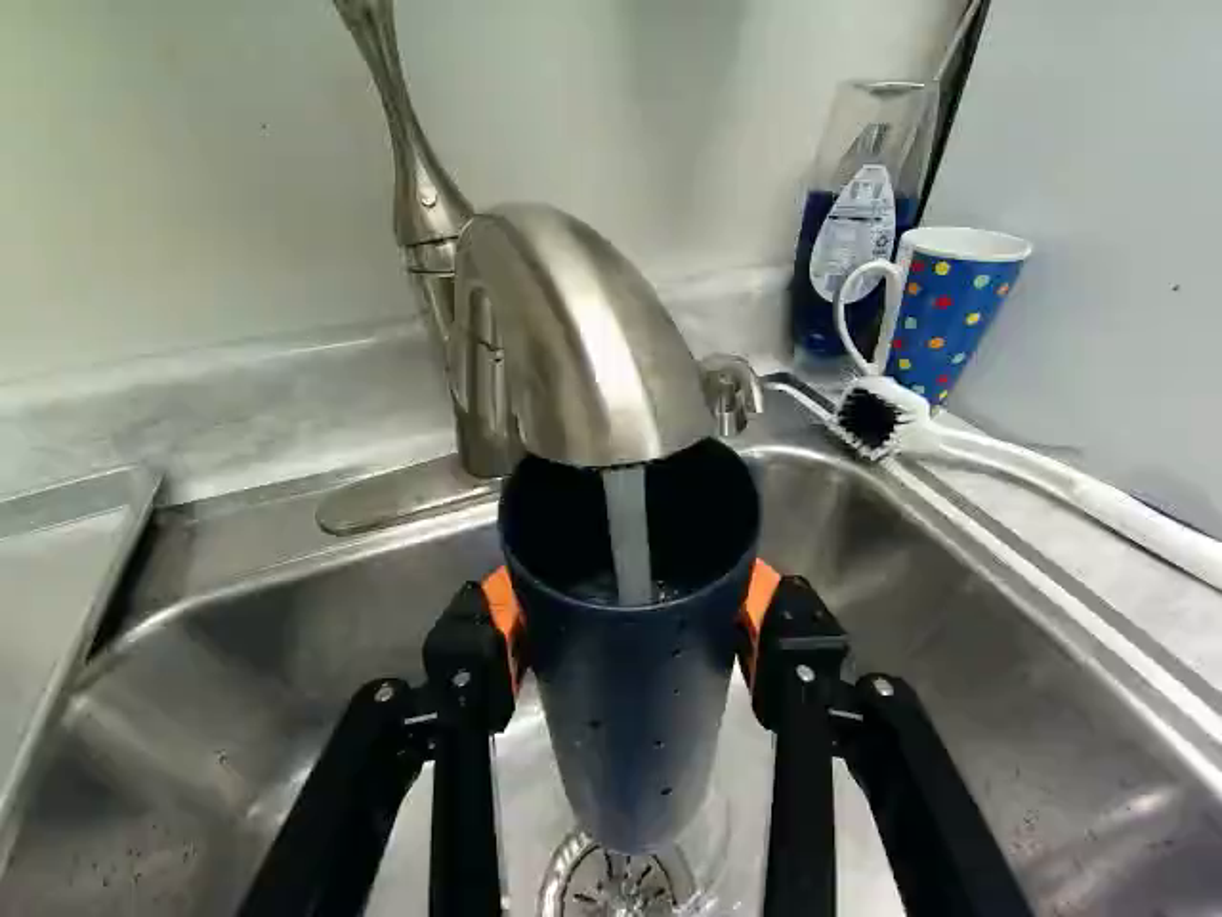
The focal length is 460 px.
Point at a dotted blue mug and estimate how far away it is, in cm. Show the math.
Location: (953, 304)
Edges: (872, 262), (985, 331)
Apparent size = sqrt((985 - 872)^2 + (331 - 262)^2) = 132 px
Physical size ≈ 10.3 cm
Distance = focal length * physical size / apparent size = 460 * 10.3 / 132 = 35.9 cm
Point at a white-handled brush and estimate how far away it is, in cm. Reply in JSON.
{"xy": [1043, 470], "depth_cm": 33.9}
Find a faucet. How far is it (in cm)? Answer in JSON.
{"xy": [573, 354], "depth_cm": 11.3}
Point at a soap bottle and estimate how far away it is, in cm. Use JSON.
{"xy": [856, 228], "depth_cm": 38.7}
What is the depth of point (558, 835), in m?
0.348
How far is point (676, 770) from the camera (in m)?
0.140
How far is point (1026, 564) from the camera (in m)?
0.298
